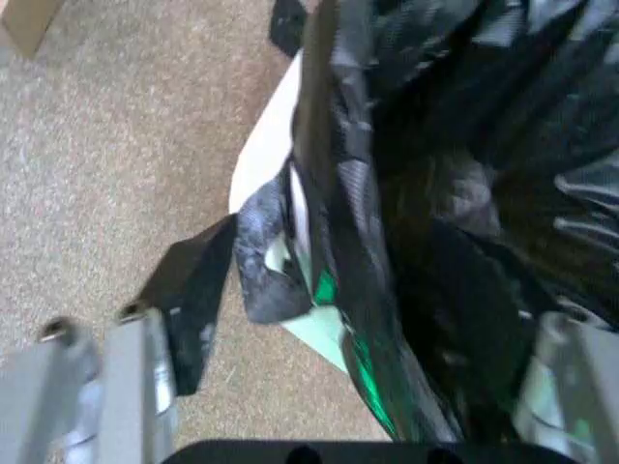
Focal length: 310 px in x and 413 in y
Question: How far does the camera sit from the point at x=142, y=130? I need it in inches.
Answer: 12.4 inches.

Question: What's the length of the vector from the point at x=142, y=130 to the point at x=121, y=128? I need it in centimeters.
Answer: 1.9 centimeters.

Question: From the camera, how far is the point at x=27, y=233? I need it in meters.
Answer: 0.275 meters.

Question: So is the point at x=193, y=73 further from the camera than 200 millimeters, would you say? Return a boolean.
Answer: True

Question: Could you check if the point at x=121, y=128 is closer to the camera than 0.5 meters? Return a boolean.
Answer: True

